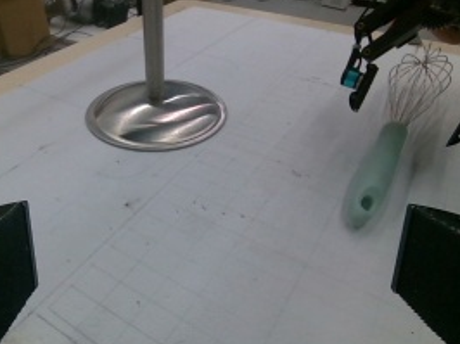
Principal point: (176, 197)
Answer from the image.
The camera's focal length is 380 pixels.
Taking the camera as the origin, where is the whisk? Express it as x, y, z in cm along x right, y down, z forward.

(30.1, -14.7, 46.2)

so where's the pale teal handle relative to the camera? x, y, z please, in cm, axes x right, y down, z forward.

(14.5, -1.1, 28.0)

